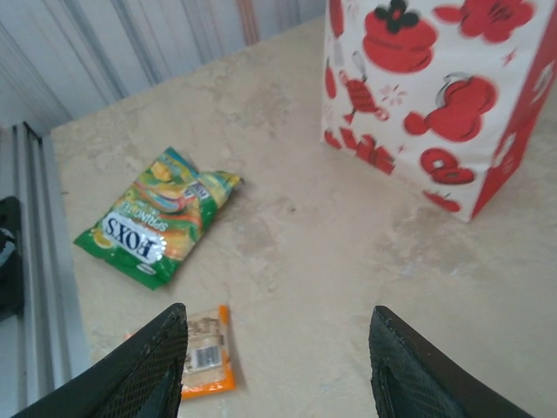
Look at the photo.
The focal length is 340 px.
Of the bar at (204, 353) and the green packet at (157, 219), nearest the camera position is the bar.
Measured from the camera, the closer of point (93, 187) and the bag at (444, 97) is the bag at (444, 97).
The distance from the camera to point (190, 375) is 28.3cm.
